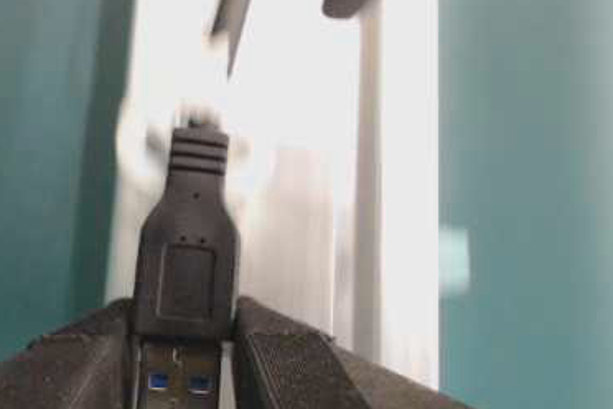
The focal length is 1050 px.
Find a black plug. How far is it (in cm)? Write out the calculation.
Pixel: (185, 294)
Endpoints: (137, 274), (235, 281)
Size in pixels = sqrt((235 - 137)^2 + (281 - 274)^2) = 98 px
Real size ≈ 1.5 cm
Distance = focal length * real size / size in pixels = 1050 * 1.5 / 98 = 16.1 cm
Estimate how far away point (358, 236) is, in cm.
20.2
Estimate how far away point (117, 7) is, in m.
0.231
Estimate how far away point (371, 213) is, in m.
0.202
